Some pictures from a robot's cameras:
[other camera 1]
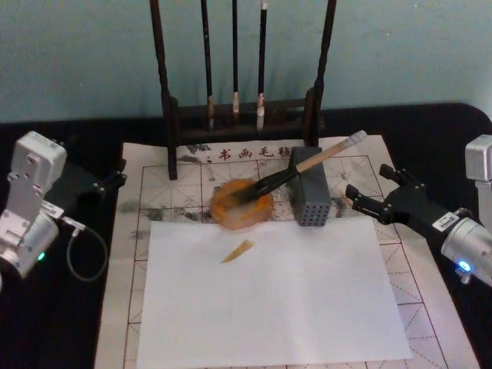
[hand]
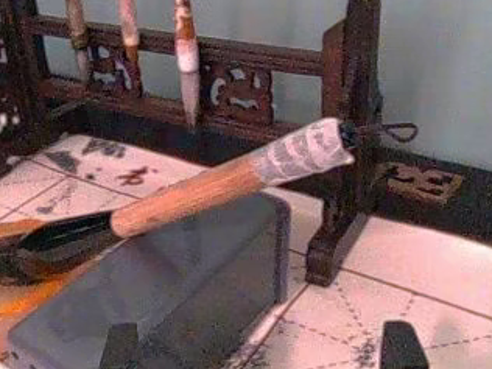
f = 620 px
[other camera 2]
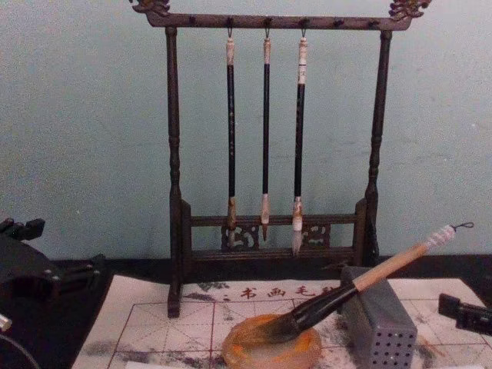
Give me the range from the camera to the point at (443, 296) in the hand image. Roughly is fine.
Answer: 31 cm
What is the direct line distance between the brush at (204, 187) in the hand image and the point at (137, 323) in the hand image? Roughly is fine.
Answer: 6 cm
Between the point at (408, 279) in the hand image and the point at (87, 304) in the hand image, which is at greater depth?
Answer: The point at (408, 279) in the hand image
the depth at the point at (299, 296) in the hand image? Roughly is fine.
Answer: 32 cm
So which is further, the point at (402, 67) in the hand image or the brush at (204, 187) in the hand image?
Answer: The point at (402, 67) in the hand image
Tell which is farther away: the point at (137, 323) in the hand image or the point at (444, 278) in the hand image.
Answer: The point at (444, 278) in the hand image
